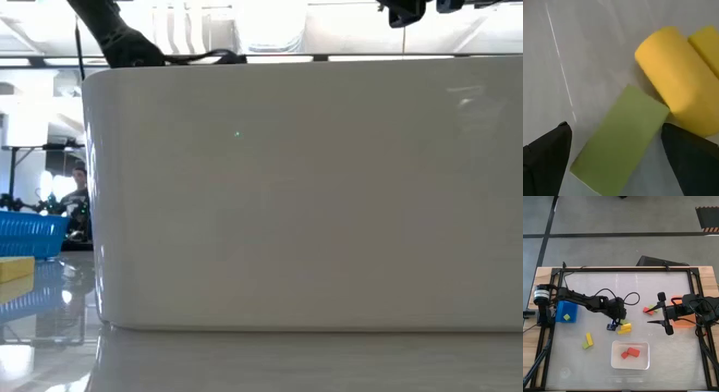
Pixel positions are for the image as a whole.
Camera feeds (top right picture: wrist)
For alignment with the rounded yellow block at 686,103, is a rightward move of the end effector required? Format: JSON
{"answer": true}
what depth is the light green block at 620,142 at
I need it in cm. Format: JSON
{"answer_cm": 9.6}
